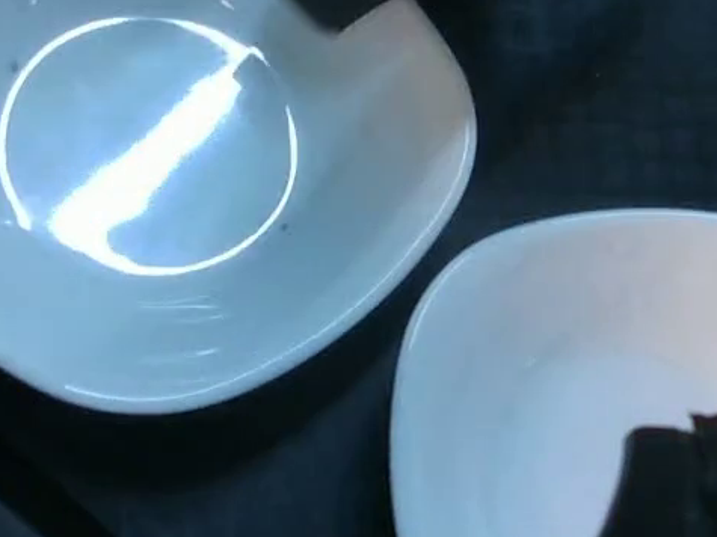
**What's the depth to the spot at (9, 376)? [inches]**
12.1 inches

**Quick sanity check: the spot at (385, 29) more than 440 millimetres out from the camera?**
no

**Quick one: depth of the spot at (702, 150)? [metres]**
0.363 metres

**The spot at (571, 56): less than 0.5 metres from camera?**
yes

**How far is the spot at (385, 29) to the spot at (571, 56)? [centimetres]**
6.4 centimetres

